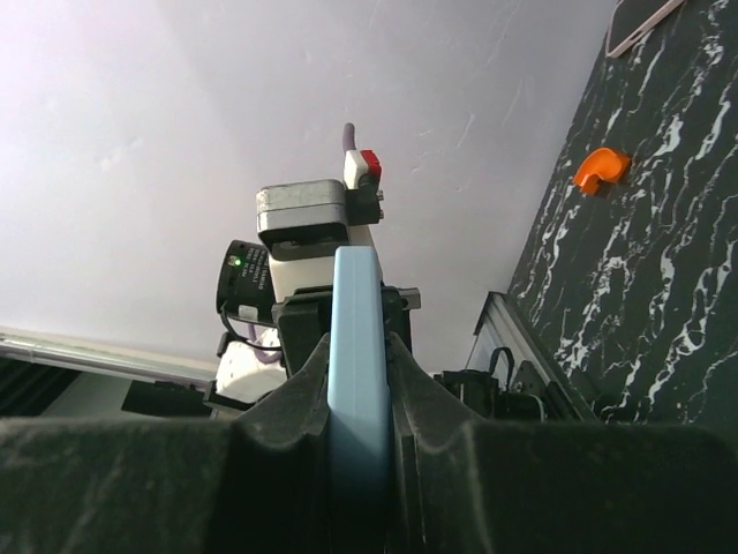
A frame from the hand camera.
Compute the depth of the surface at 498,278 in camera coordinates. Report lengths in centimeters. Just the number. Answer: 83.5
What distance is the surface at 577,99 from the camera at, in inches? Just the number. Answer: 26.8
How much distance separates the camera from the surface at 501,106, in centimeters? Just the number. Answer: 71.2
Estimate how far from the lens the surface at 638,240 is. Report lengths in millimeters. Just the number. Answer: 477
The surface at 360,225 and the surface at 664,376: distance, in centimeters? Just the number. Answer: 34.4
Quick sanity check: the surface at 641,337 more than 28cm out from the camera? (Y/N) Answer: Y
